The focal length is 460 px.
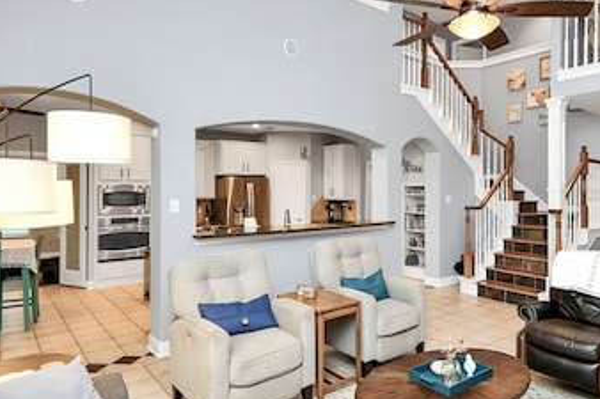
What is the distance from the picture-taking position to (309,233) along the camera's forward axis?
506cm

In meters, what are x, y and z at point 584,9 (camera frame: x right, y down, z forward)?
(1.83, -1.22, 2.68)

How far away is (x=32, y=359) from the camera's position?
2.41 metres

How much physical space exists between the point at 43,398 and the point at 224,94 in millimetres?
3122

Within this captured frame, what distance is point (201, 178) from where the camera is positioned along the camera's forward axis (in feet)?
25.2

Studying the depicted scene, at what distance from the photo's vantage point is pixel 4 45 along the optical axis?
3.50 metres

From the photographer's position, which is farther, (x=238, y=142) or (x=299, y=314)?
(x=238, y=142)

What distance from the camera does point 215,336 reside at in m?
2.83

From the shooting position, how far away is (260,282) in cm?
356

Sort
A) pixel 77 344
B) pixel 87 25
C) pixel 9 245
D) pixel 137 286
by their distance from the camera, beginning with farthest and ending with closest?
1. pixel 137 286
2. pixel 9 245
3. pixel 77 344
4. pixel 87 25

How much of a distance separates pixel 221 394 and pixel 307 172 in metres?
5.81

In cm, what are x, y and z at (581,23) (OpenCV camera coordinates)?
(346, -215, 513)

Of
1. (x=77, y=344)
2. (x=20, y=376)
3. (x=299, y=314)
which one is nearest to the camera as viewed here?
(x=20, y=376)

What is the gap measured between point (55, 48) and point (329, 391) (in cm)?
322

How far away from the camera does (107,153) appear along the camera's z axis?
237cm

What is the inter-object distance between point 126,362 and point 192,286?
4.48 ft

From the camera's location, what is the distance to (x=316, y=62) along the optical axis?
16.6ft

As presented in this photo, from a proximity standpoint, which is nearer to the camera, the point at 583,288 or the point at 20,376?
the point at 20,376

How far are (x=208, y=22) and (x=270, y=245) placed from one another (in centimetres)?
226

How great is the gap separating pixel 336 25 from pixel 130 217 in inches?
164

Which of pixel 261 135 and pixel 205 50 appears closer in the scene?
pixel 205 50

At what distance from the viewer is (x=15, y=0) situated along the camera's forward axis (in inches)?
138

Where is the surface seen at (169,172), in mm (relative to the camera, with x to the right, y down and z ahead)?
(-1111, -249, 4297)
